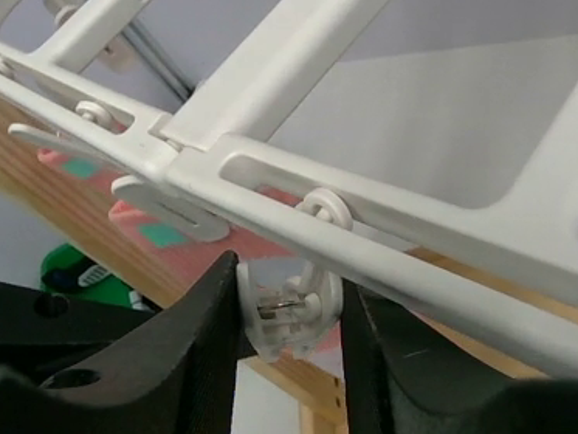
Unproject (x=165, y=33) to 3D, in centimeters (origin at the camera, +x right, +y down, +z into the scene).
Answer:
(-20.5, -30.4, 99.5)

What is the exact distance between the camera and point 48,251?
35.89 inches

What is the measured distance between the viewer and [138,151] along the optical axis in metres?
0.158

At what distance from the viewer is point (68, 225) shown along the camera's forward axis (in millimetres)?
324

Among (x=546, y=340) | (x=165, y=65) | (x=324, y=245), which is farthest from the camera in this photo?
(x=165, y=65)

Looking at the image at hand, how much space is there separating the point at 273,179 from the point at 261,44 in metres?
0.048

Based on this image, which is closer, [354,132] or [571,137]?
[571,137]

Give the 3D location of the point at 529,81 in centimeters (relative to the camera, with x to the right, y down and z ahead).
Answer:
(28.4, -16.1, 70.6)

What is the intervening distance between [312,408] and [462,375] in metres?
0.513

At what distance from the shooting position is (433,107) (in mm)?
758

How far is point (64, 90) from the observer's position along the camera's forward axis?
0.642ft

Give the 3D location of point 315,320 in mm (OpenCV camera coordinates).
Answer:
(6, 23, 135)

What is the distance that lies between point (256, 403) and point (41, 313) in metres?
0.507

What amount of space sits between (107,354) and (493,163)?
0.640 metres

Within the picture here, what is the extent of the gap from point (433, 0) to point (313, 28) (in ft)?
2.137

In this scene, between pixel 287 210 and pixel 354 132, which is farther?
pixel 354 132

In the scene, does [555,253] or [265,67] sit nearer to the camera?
[555,253]

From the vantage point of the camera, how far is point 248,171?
14.5 cm

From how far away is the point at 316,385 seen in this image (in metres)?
0.556

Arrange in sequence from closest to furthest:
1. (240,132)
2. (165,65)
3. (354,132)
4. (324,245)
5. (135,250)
1. (324,245)
2. (240,132)
3. (135,250)
4. (354,132)
5. (165,65)

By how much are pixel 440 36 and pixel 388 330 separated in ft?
2.524

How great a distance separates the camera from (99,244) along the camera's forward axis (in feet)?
1.116

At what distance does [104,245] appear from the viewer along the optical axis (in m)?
0.343
